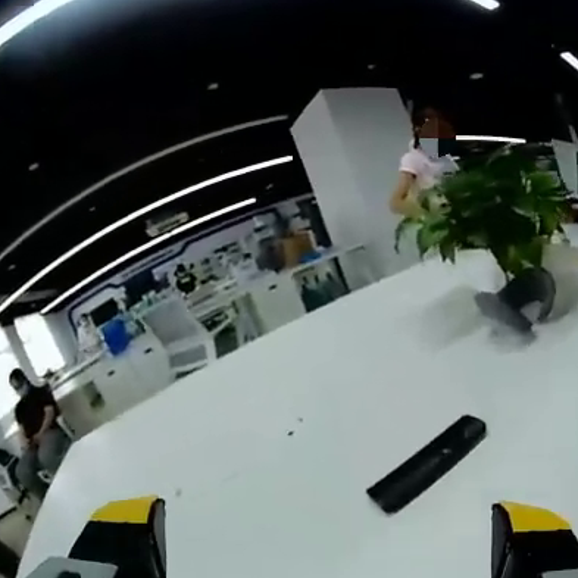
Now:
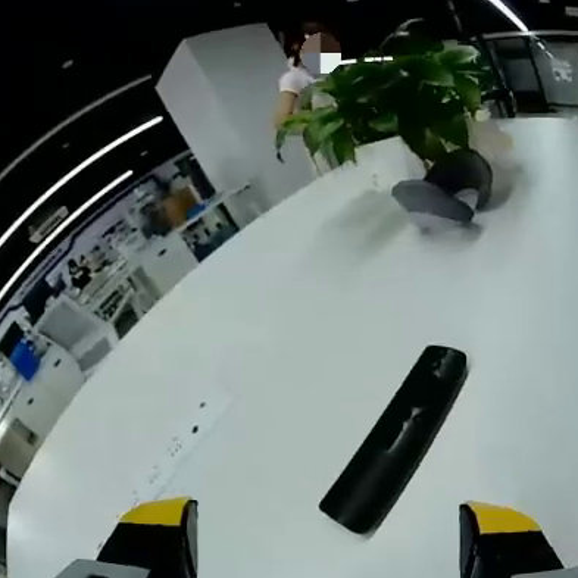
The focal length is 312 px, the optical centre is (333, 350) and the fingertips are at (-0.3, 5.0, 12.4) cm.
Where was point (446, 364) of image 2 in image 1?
[472, 429]
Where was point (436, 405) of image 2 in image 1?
[456, 452]
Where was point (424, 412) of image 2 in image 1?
[449, 453]
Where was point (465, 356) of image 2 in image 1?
[485, 427]
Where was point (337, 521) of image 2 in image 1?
[375, 501]
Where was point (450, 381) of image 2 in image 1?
[470, 440]
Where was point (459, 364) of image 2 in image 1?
[480, 431]
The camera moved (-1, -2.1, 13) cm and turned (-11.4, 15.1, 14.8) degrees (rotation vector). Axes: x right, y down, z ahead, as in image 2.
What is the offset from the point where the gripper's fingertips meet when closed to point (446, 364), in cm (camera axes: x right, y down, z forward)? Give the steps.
Same point in image 1: (472, 429)
Lens distortion: too large to triangulate
Estimated depth ~ 22.3 cm
Right of the camera ~ 8.5 cm
Down from the camera ~ 1.0 cm
From the fingertips = (right, down, depth) - fingertips = (8.5, 1.0, 22.3) - (-0.3, 5.0, 12.4) = (8.8, -4.0, 9.9) cm
Between the fingers? no
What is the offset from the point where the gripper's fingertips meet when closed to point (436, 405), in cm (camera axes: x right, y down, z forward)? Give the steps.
Same point in image 1: (456, 452)
Lens distortion: too large to triangulate
Estimated depth ~ 20.7 cm
Right of the camera ~ 7.2 cm
Down from the camera ~ 3.8 cm
From the fingertips = (right, down, depth) - fingertips = (7.2, 3.8, 20.7) - (-0.3, 5.0, 12.4) = (7.5, -1.2, 8.3) cm
Between the fingers? no
